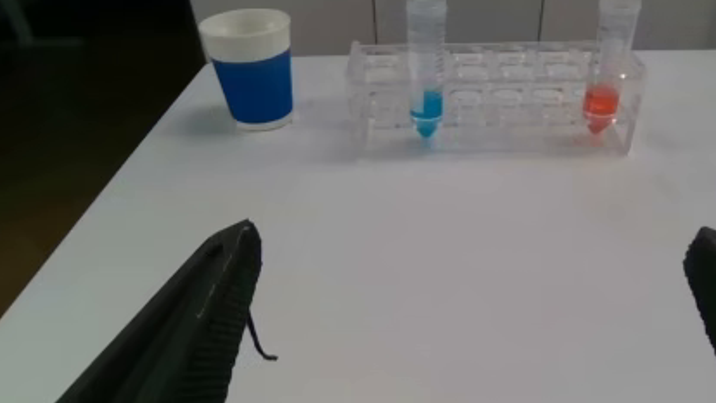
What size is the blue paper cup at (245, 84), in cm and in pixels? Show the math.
True size ≈ 10.7 cm
Endpoints: (244, 9), (247, 128)
Size in the image = √((247 − 244)² + (128 − 9)²) = 119 px
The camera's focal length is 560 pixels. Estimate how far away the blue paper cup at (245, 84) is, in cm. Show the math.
Distance = focal length × true size / size in the image = 560 × 10.7 / 119 = 50.4 cm
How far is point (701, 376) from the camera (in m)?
0.301
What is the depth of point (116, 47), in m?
2.909
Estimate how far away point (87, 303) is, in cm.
35.4
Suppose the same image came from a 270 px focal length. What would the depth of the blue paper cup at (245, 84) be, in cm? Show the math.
Distance = focal length × true size / size in the image = 270 × 10.7 / 119 = 24.3 cm
